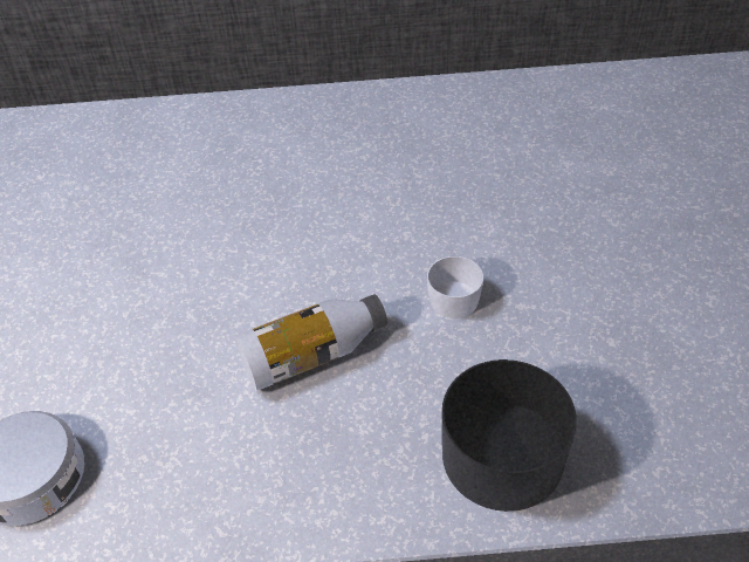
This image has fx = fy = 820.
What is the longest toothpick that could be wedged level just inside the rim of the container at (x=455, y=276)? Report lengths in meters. 0.048 m
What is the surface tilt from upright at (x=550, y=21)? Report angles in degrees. 0 deg
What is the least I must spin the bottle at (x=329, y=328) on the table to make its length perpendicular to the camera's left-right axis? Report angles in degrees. 67 deg
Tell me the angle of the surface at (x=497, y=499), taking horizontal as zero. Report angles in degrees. 88 deg
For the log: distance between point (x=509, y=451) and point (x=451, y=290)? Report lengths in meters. 0.176 m
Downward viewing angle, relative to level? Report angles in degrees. 48 deg
